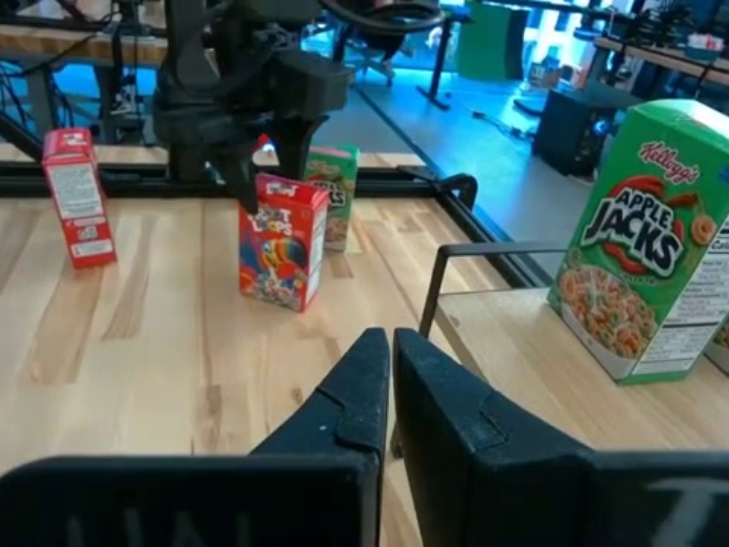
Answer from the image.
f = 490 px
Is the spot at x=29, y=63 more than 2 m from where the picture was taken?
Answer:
no
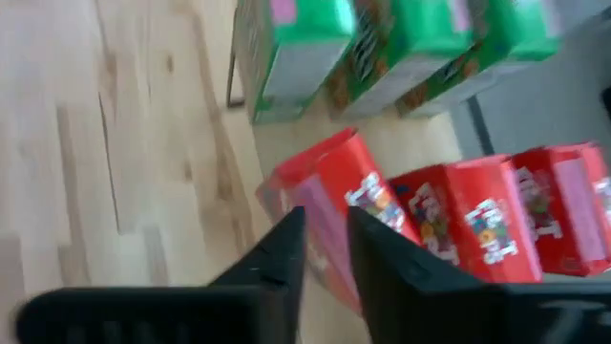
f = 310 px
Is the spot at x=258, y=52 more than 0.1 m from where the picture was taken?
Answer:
yes
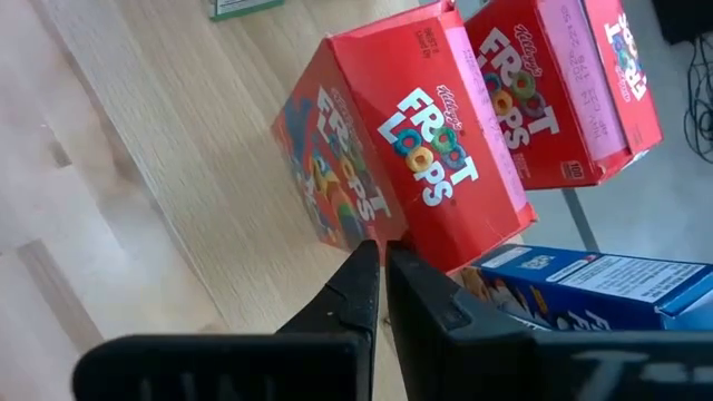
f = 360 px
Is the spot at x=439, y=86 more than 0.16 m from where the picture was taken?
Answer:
no
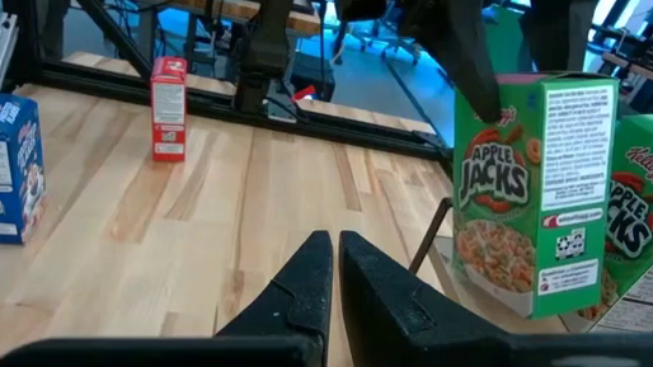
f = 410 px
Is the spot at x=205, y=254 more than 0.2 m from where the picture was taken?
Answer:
yes
